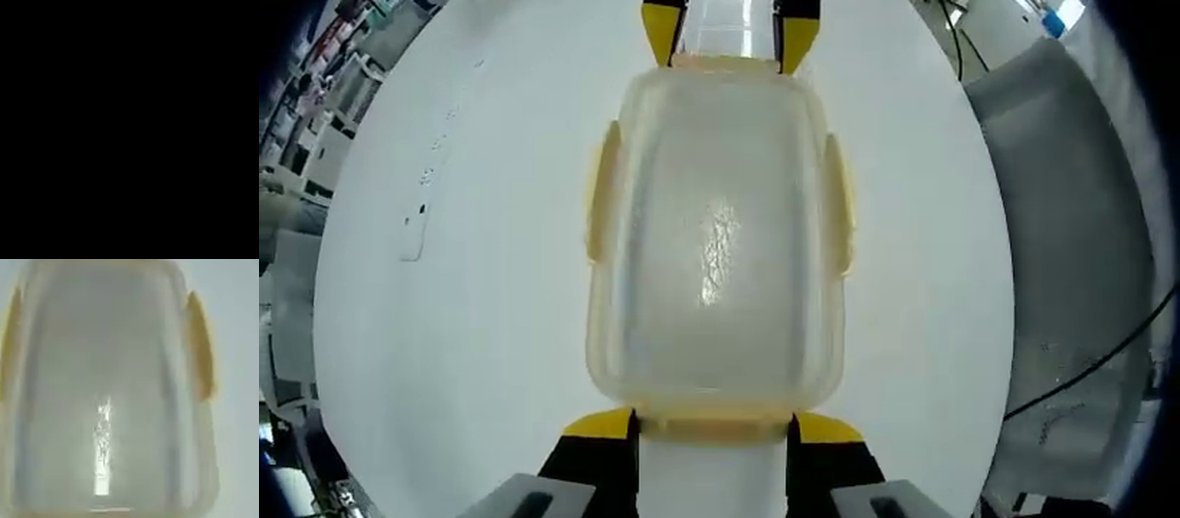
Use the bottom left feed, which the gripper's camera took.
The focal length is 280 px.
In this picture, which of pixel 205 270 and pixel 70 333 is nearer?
pixel 70 333

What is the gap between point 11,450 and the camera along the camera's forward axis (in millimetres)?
169

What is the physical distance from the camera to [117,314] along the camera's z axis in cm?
21.9

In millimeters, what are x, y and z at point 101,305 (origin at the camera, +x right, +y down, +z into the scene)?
(-21, -67, 220)

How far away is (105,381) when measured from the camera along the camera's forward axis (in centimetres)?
19.5

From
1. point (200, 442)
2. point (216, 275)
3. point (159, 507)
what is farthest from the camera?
point (216, 275)

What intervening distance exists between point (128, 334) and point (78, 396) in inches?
2.43

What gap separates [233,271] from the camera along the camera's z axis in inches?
11.82

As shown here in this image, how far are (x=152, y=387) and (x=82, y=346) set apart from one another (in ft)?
0.190

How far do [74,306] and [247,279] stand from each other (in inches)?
8.29

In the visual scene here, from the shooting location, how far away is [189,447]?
190 millimetres

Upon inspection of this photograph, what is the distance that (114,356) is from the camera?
20.4cm

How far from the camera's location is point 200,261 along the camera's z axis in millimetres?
296

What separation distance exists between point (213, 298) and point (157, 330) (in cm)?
9.6

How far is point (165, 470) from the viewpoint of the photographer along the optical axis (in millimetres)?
178

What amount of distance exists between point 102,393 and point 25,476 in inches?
2.96

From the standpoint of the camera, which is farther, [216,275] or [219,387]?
[216,275]

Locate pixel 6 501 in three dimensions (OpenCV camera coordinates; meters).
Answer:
(-0.077, 0.071, 0.158)

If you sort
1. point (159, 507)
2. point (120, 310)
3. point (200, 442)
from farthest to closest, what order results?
point (120, 310)
point (200, 442)
point (159, 507)

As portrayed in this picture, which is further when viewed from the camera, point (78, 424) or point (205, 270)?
point (205, 270)

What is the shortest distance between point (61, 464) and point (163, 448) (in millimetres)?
67

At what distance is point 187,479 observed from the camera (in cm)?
18.1

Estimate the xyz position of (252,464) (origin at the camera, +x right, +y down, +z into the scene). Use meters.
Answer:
(0.097, 0.057, 0.201)
